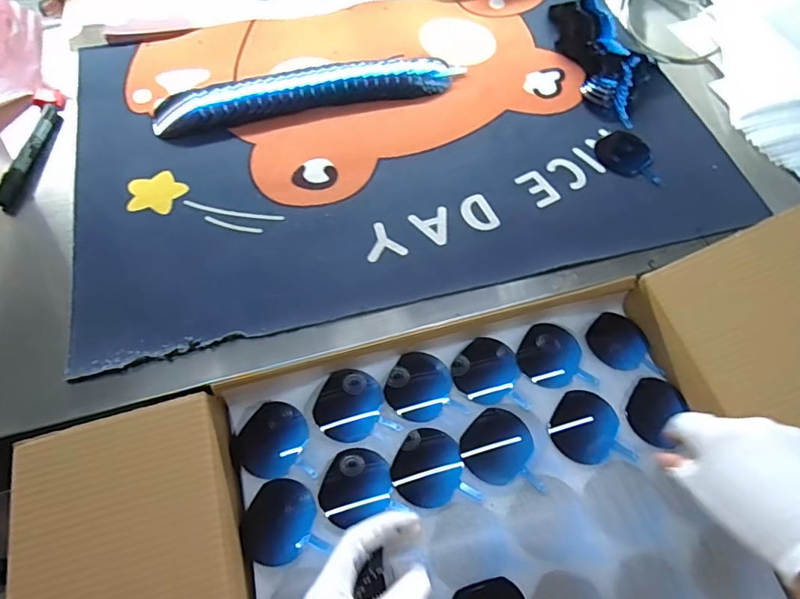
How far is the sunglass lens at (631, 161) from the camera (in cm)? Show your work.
Edges: (594, 150), (660, 180)
True size ~ 8.1 cm
Apparent size = sqrt((660 - 594)**2 + (180 - 150)**2) = 72 px
Focal length ~ 490 px
Depth = focal length * true size / apparent size = 490 * 8.1 / 72 = 55.1 cm
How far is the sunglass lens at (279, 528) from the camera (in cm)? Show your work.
Edges: (277, 479), (277, 566)
True size ~ 7.1 cm
Apparent size = 566 - 479 = 87 px
Depth = focal length * true size / apparent size = 490 * 7.1 / 87 = 40.0 cm
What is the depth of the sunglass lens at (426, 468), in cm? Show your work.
Edges: (426, 428), (426, 508)
True size ~ 6.9 cm
Apparent size = 508 - 428 = 80 px
Depth = focal length * true size / apparent size = 490 * 6.9 / 80 = 42.3 cm
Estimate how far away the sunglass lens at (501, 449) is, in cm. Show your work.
Edges: (459, 447), (534, 447)
True size ~ 6.5 cm
Apparent size = 534 - 459 = 75 px
Depth = focal length * true size / apparent size = 490 * 6.5 / 75 = 42.5 cm
